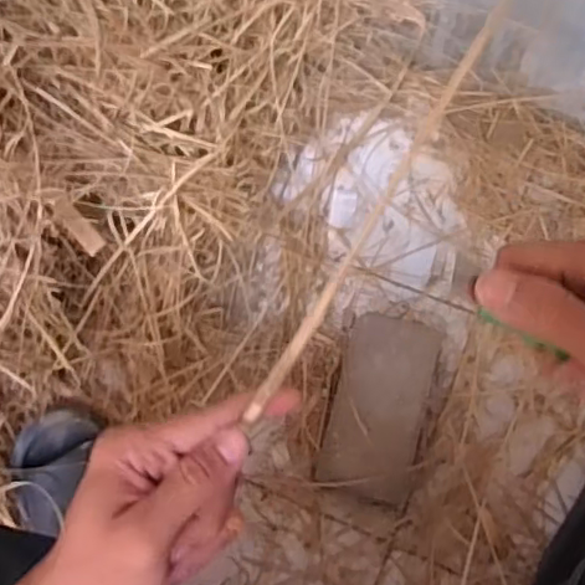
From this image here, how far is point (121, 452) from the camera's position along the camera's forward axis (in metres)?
0.339

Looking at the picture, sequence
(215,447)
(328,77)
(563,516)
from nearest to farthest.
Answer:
(215,447)
(563,516)
(328,77)

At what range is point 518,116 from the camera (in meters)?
0.941

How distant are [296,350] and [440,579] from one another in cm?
57.4

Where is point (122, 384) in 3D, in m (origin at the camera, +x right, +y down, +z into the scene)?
(-0.210, 0.117, 0.908)

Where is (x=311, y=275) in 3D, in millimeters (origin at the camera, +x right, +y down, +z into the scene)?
(27, -21, 918)

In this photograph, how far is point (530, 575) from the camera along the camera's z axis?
78.9 cm

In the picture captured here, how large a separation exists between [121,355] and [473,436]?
44.5cm

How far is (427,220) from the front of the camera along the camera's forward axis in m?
0.932

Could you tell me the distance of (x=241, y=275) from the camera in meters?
0.909

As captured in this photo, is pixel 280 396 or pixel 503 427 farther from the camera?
pixel 503 427

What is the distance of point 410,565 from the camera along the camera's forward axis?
805 mm

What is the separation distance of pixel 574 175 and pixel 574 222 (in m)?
0.062

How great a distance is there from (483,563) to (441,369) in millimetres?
233

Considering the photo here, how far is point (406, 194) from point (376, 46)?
7.89 inches

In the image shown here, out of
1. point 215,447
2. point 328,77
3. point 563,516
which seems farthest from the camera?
point 328,77

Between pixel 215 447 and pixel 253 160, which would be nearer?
pixel 215 447

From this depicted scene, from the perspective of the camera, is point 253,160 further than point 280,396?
Yes

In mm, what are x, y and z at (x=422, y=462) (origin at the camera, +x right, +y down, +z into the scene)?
(159, 205, 836)

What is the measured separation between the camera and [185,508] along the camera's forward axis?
32.2 centimetres

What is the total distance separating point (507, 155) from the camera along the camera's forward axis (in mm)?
922

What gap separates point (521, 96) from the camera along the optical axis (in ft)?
3.060

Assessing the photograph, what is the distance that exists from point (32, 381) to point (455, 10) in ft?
2.156
